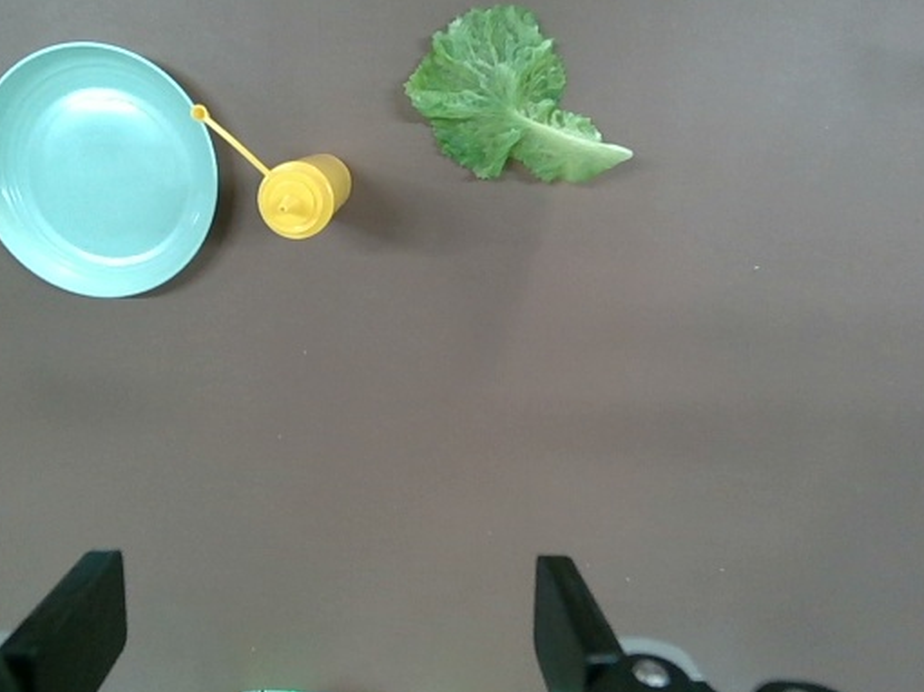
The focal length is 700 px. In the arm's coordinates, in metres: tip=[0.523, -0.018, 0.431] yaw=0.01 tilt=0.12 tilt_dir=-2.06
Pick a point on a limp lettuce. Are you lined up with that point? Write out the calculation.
Limp lettuce: at (504, 95)
Going straight down, the gripper lands at: (395, 272)
Error right in the picture ≈ 0.083 m
Error up in the picture ≈ 0.139 m
Picture right, in the arm's axes = (cos(yaw), sin(yaw)) = (cos(0.01), sin(0.01)) = (1.000, 0.010)
Picture up, in the arm's axes = (-sin(yaw), cos(yaw)) = (-0.010, 1.000)
Move = error right × picture right + error up × picture up = 0.083 × (1.000, 0.010) + 0.139 × (-0.010, 1.000) = (0.082, 0.140) m
Target = tip + move = (0.523, -0.018) + (0.082, 0.140) = (0.605, 0.122) m
Length of the move = √(0.082² + 0.140²) = 0.162 m
Lined up (within 0.02 m)? 0.162 ≥ 0.02, so no
